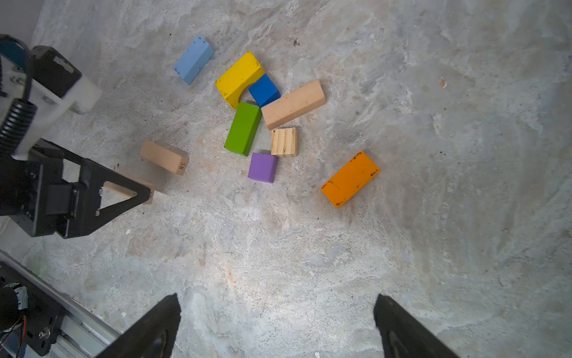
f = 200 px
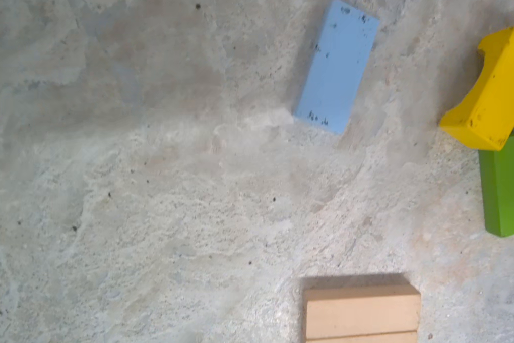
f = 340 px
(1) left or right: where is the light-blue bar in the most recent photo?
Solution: Right
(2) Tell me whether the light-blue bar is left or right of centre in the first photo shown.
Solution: Left
